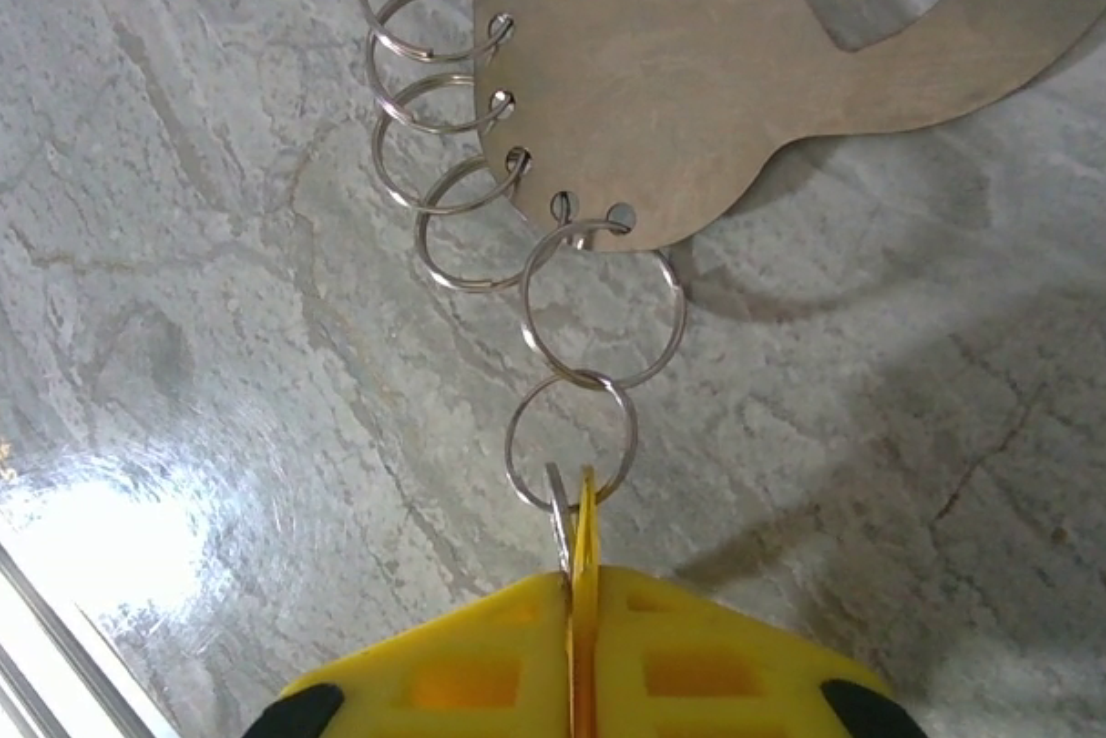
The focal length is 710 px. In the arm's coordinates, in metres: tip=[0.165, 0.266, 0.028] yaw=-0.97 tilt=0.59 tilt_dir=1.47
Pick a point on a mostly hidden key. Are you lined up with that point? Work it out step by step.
Mostly hidden key: at (583, 529)
Spot straight below the gripper: (624, 569)
Gap right in the picture ≈ 0.003 m
Gap up in the picture ≈ 0.012 m
Picture right, in the arm's axes = (cos(yaw), sin(yaw)) = (cos(-0.97), sin(-0.97)) = (0.565, -0.825)
Picture up, in the arm's axes = (-sin(yaw), cos(yaw)) = (0.825, 0.565)
Move = gap right * picture right + gap up * picture up = 0.003 * (0.565, -0.825) + 0.012 * (0.825, 0.565) = (0.012, 0.004) m
Target = tip + move = (0.165, 0.266) + (0.012, 0.004) = (0.177, 0.270) m
Distance to move = sqrt(0.012^2 + 0.004^2) = 0.013 m
Lined up (within 0.02 m)? 0.013 < 0.02, so yes
